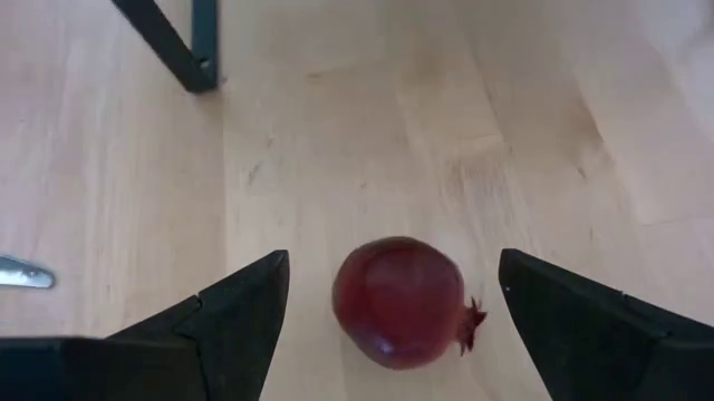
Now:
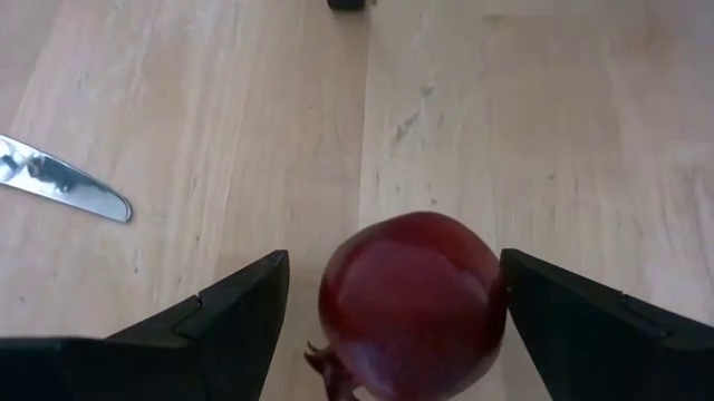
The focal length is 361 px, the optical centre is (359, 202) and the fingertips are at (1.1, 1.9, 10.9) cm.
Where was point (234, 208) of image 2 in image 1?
[135, 257]
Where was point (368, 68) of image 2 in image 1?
[224, 132]
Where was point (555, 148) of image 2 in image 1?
[362, 164]
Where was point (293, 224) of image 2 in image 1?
[180, 262]
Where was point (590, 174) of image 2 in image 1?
[390, 178]
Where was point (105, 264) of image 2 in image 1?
[35, 324]
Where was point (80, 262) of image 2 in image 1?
[15, 327]
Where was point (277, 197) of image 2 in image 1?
[166, 245]
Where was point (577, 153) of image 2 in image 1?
[379, 164]
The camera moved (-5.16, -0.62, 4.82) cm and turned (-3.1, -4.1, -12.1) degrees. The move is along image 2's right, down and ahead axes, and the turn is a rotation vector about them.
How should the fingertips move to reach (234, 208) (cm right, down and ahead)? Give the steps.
Same point in image 1: (135, 257)
Lens distortion: small
Corrected for the turn = (135, 257) rotated by (3.1, 4.1, 12.1) degrees = (166, 192)
Shift in x = 166 - 234 = -68 px
Pixels from centre = 166 - 359 = -193 px
Depth = (focal length * move right - pixels from centre * move ahead) / shift = (361 * (-5.16) - (-193) * 4.82) / (-68) = (-1862.76 - (-930.26)) / (-68) = -932.5 / (-68) = 13.7 cm
Right of the camera = (x - centre x) * depth / focal length = (234 - 359) * 13.7 / 361 = -4.7 cm
Down from the camera = (y - centre y) * depth / focal length = (208 - 202) * 13.7 / 361 = 0.2 cm
From the fingertips = (right, down, depth) - fingertips = (-4.7, 0.2, 13.7) - (1.1, 1.9, 10.9) = (-5.8, -1.7, 2.8) cm
Is that point where the fingertips would close? no
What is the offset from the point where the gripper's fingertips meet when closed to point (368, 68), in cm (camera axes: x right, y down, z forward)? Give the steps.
Same point in image 1: (224, 132)
Lens distortion: small
Corrected for the turn = (224, 132) rotated by (3.1, 4.1, 12.1) degrees = (270, 89)
Shift in x = 270 - 368 = -98 px
Pixels from centre = 270 - 359 = -89 px
Depth = (focal length * move right - pixels from centre * move ahead) / shift = (361 * (-5.16) - (-89) * 4.82) / (-98) = (-1862.76 - (-428.98)) / (-98) = -1433.78 / (-98) = 14.6 cm
Right of the camera = (x - centre x) * depth / focal length = (368 - 359) * 14.6 / 361 = 0.4 cm
Down from the camera = (y - centre y) * depth / focal length = (68 - 202) * 14.6 / 361 = -5.4 cm
From the fingertips = (right, down, depth) - fingertips = (0.4, -5.4, 14.6) - (1.1, 1.9, 10.9) = (-0.7, -7.3, 3.7) cm
Is that point where the fingertips would close? no
